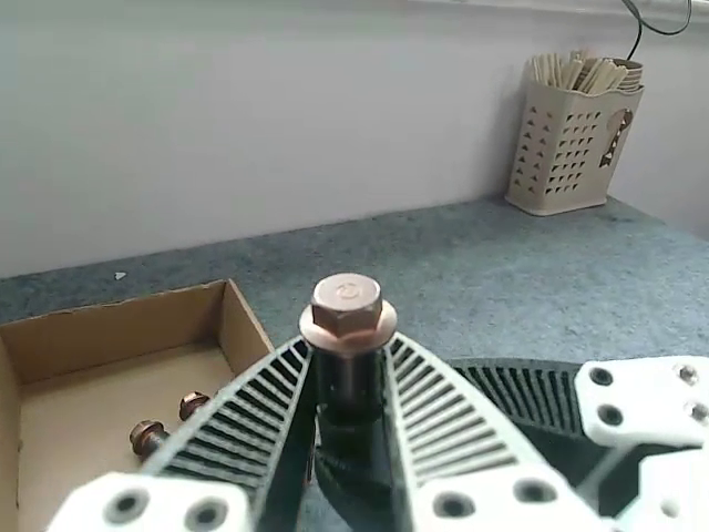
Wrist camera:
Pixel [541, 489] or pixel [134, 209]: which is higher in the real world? pixel [541, 489]
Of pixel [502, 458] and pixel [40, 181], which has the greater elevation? pixel [502, 458]
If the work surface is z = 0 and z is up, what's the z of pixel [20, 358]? approximately 1.0 in
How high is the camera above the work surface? approximately 10.2 in
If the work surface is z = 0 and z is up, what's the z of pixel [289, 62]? approximately 6.9 in
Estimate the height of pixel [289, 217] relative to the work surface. approximately 0.6 in
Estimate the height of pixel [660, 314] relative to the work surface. approximately 0.0 in
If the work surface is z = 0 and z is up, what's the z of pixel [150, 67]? approximately 6.7 in
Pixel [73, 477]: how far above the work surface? approximately 0.0 in
